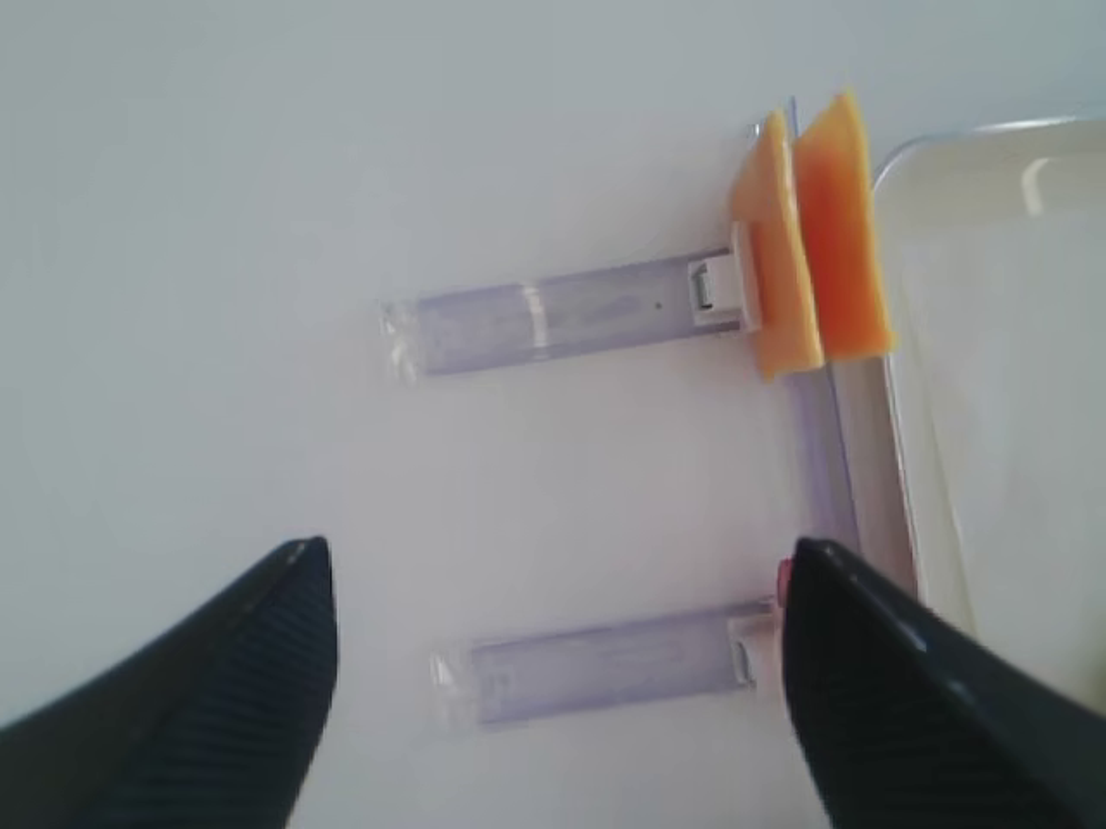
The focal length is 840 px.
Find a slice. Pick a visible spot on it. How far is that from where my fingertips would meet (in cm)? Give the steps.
Where the fingertips would meet: at (562, 571), depth ≈ 12.1 cm
Slice: at (832, 151), depth ≈ 27.8 cm
Forward = object depth - fingertip depth = 27.8 - 12.1 = 15.7 cm
Right of the fingertips ≈ 8.9 cm
Down from the fingertips ≈ -10.2 cm
Straight-line distance = √(forward² + right² + down²) = √(15.7² + 8.9² + (-10.2)²) = 20.7 cm
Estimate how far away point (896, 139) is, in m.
0.359
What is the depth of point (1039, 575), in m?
0.357
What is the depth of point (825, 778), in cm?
10.5
